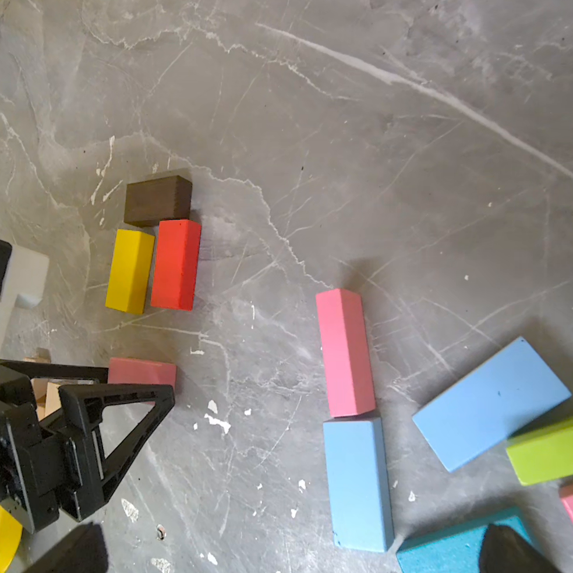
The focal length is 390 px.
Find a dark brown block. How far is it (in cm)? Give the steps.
Location: (158, 200)
Edge pixels: (154, 179), (161, 221)
Apparent span = √((161 - 154)² + (221 - 179)²) = 43 px
Physical span ≈ 3.2 cm
Depth = focal length × physical span / apparent span = 390 × 3.2 / 43 = 29.0 cm
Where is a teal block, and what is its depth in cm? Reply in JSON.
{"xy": [445, 568], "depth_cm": 17.8}
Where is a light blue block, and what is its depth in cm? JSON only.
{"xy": [358, 484], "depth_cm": 20.2}
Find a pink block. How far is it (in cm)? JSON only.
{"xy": [345, 352], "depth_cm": 19.7}
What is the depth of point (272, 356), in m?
0.252
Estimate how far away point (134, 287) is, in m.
0.308
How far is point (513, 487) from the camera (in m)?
0.180
